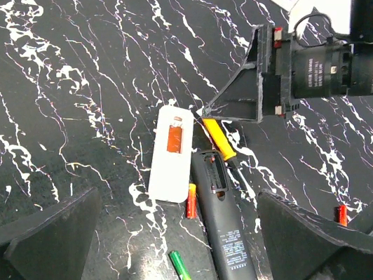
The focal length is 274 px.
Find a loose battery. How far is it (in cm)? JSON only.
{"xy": [191, 201], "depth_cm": 34.7}
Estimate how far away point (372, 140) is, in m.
0.507
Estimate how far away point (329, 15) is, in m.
0.620
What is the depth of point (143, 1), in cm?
46.5
